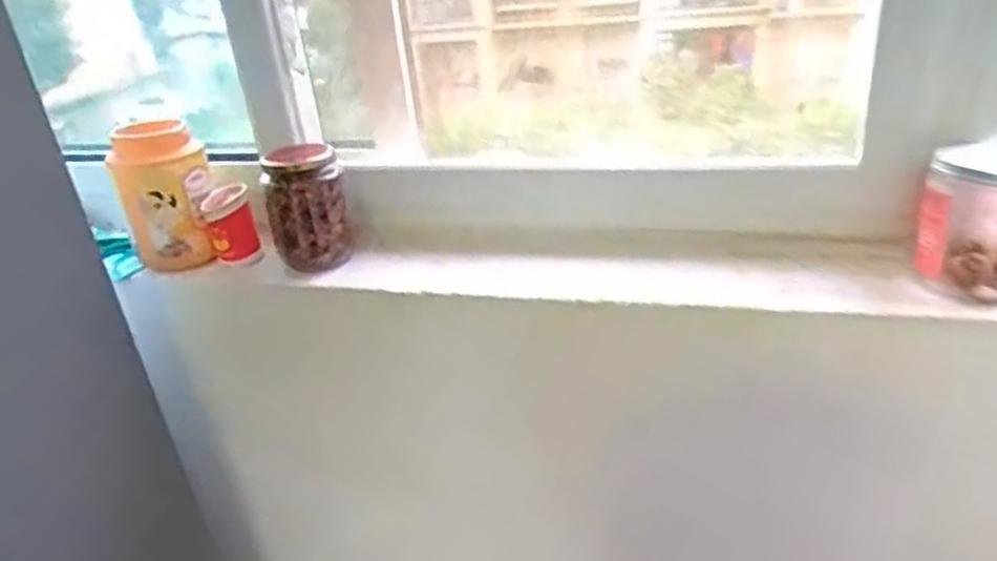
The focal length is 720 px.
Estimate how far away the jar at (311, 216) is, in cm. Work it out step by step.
Opposite edges: (295, 144), (320, 272)
True size ≈ 15.0 cm
Size in pixels = sqrt((320 - 295)^2 + (272 - 144)^2) = 130 px
Distance from the camera = focal length * true size / size in pixels = 720 * 15.0 / 130 = 83.1 cm
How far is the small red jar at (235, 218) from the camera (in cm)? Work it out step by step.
Opposite edges: (220, 186), (240, 264)
True size ≈ 9.7 cm
Size in pixels = sqrt((240 - 220)^2 + (264 - 186)^2) = 81 px
Distance from the camera = focal length * true size / size in pixels = 720 * 9.7 / 81 = 86.2 cm
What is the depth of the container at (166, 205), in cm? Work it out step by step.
Opposite edges: (150, 118), (171, 271)
True size ≈ 17.7 cm
Size in pixels = sqrt((171 - 150)^2 + (271 - 118)^2) = 154 px
Distance from the camera = focal length * true size / size in pixels = 720 * 17.7 / 154 = 82.8 cm
